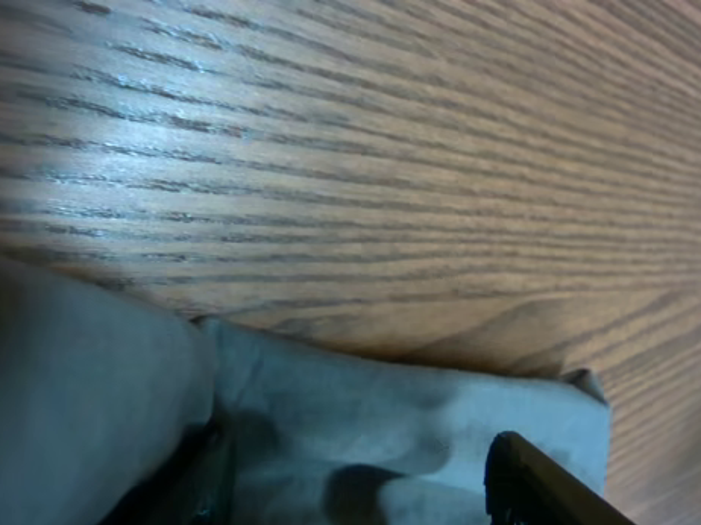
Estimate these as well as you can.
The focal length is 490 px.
Prompt: What's the spacing between the jaw tips and the grey fabric located at x=49, y=380?
Response: 0.054 m

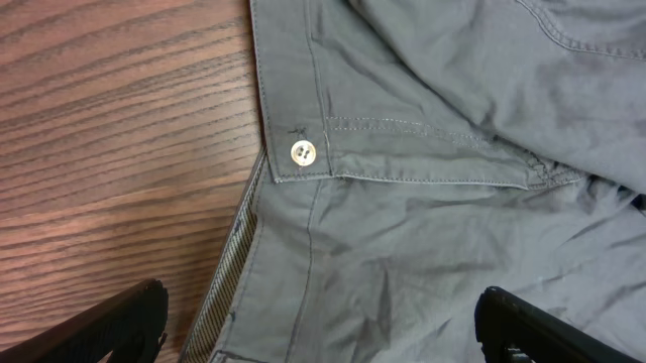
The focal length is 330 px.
Prompt: What's the spacing between the jaw tips and the grey fabric located at x=462, y=102?
Response: 0.194 m

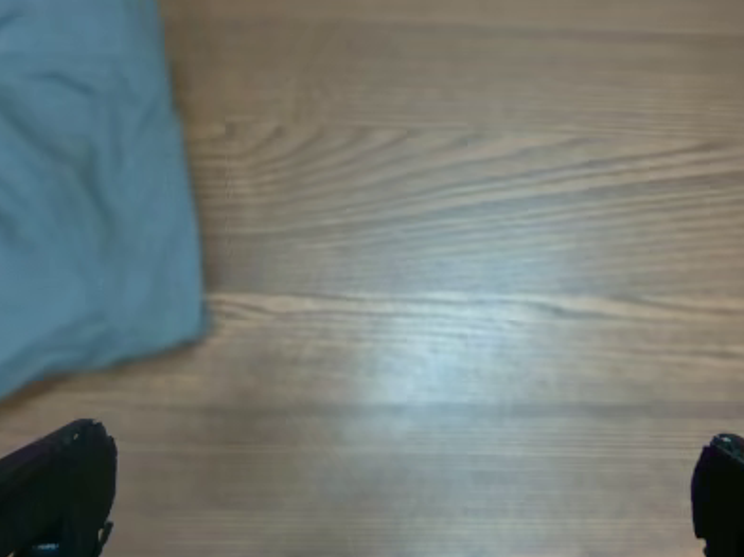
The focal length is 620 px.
Prompt: What's the spacing between the jaw tips and the grey fabric located at x=0, y=258?
Response: 0.295 m

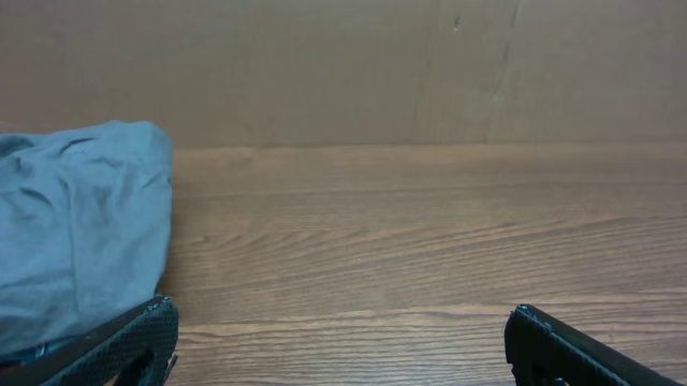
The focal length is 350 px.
Prompt: What's the spacing between the jaw tips and the grey fabric located at x=87, y=189?
Response: 0.269 m

